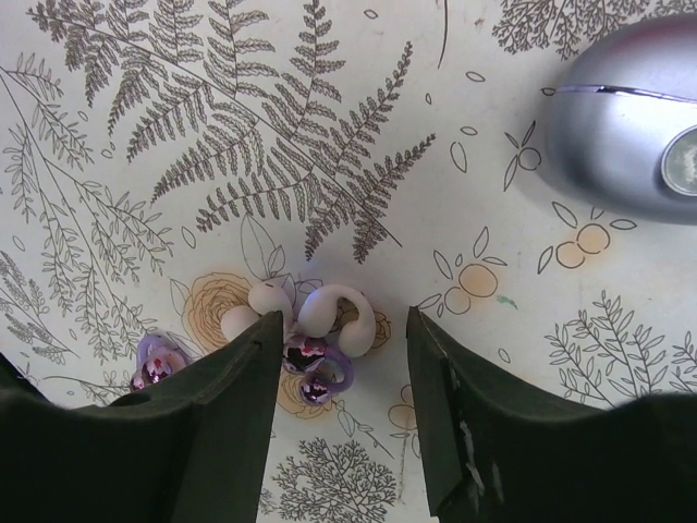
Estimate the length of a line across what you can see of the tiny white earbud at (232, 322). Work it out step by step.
True size ~ 1.3 cm
Endpoints: (222, 332), (250, 308)
Apparent size = sqrt((250 - 222)**2 + (332 - 308)**2) = 37 px
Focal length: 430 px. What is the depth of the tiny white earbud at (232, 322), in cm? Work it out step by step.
Depth = focal length * true size / apparent size = 430 * 1.3 / 37 = 15.1 cm
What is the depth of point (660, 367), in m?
0.14
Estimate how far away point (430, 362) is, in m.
0.11
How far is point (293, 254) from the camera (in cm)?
15.8
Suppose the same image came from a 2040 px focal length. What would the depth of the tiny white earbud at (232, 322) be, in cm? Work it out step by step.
Depth = focal length * true size / apparent size = 2040 * 1.3 / 37 = 71.7 cm
